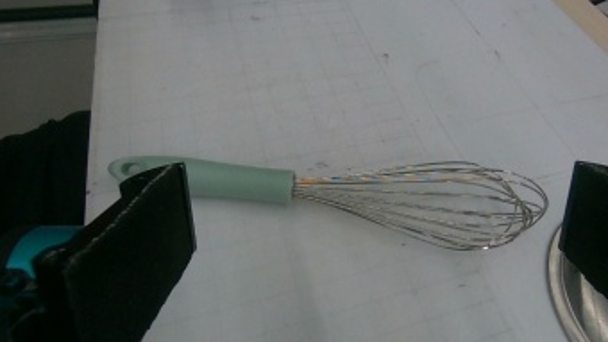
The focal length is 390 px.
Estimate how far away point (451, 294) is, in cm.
24.2
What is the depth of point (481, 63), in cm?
38.3
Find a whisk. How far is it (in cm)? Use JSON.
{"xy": [462, 205], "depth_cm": 28.2}
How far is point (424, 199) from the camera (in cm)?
28.2
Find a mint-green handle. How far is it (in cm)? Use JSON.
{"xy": [217, 179], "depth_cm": 25.5}
